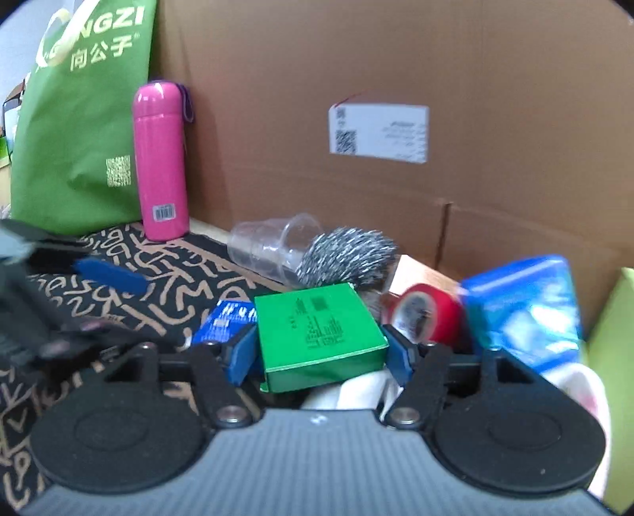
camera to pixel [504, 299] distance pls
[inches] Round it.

4 inches

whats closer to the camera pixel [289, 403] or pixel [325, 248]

pixel [289, 403]

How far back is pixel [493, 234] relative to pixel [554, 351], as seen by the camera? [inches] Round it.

4 inches

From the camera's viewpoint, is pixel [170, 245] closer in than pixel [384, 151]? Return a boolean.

false

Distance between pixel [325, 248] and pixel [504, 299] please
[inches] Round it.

5 inches

